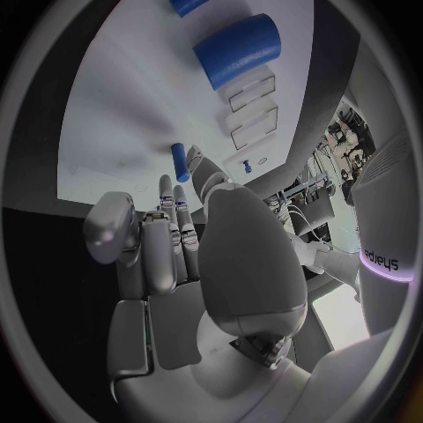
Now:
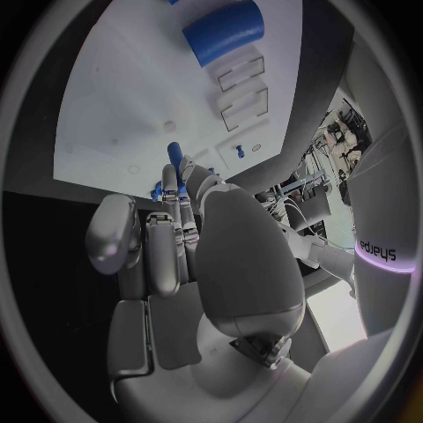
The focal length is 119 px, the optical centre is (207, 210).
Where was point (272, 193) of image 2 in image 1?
[276, 197]
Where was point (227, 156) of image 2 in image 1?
[234, 170]
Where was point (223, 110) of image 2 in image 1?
[233, 131]
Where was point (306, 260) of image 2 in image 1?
[311, 266]
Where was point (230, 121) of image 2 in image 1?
[239, 139]
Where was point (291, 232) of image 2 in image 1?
[296, 239]
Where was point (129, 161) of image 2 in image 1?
[135, 181]
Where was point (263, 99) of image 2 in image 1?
[271, 116]
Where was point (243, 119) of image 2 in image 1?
[252, 137]
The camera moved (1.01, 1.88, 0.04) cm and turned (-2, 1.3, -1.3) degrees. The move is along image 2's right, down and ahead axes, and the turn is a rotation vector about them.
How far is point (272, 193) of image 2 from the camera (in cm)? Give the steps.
Match in image 1: (276, 197)
Lens distortion: too large to triangulate
Depth by eye ~ 158.2 cm
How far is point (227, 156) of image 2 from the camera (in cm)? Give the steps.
Match in image 1: (234, 170)
Lens distortion: too large to triangulate
Depth by eye ~ 25.0 cm
